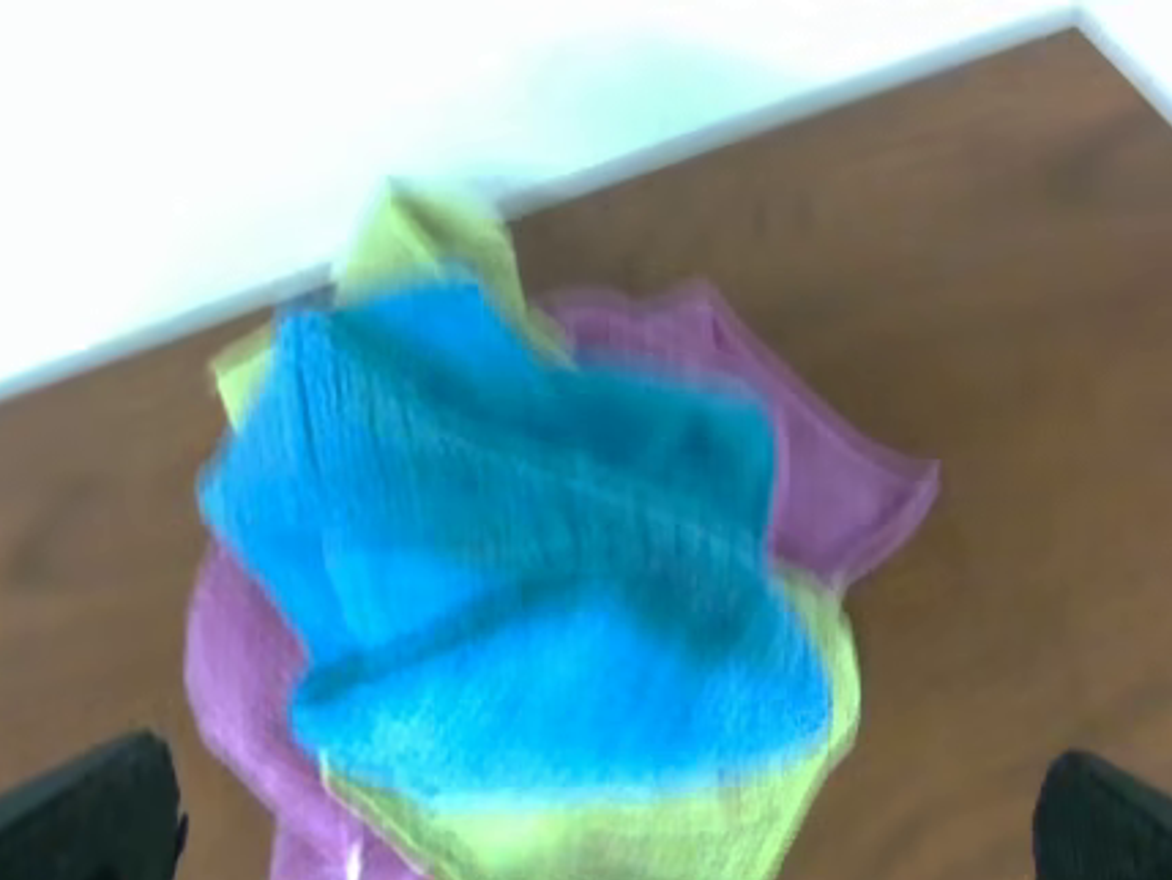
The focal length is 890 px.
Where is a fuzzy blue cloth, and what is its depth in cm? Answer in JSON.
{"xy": [484, 509], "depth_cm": 22.1}
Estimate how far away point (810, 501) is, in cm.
33.2
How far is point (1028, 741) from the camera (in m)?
0.302
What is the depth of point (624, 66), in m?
0.397
